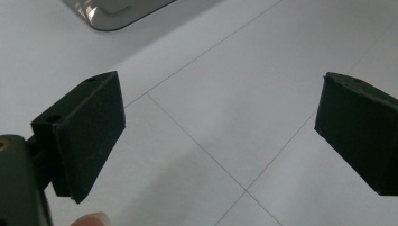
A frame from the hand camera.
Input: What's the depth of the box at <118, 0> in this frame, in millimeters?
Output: Approximately 220 millimeters
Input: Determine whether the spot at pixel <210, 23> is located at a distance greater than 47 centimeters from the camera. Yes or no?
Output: No
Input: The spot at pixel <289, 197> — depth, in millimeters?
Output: Approximately 140 millimeters
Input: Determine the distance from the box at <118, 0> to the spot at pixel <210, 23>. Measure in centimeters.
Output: Approximately 8.7 centimeters
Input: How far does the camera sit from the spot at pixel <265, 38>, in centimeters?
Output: Approximately 20.8 centimeters
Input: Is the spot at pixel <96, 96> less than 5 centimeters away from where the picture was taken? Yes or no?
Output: No
